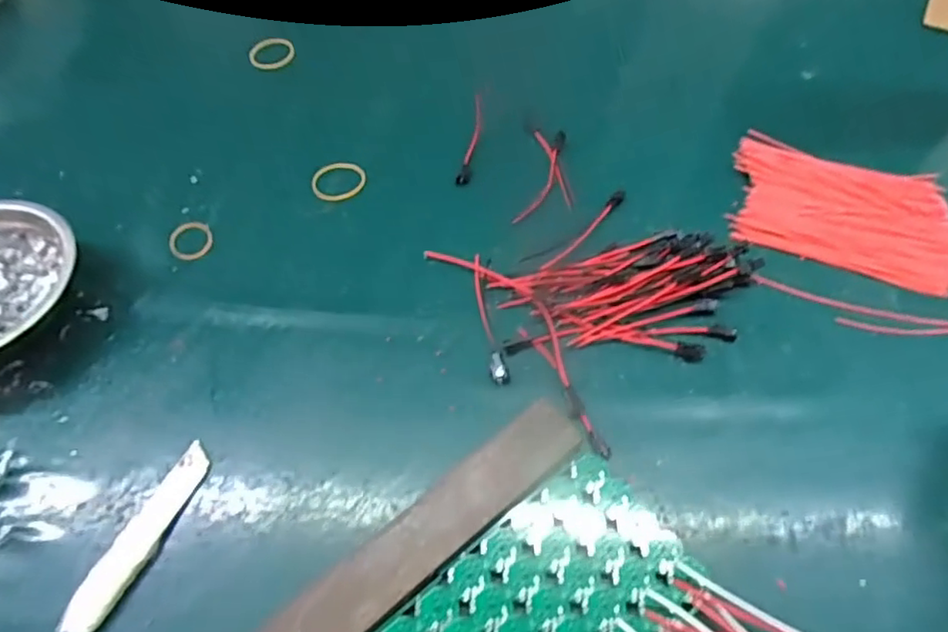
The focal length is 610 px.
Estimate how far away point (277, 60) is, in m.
0.55
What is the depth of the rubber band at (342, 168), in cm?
46.8
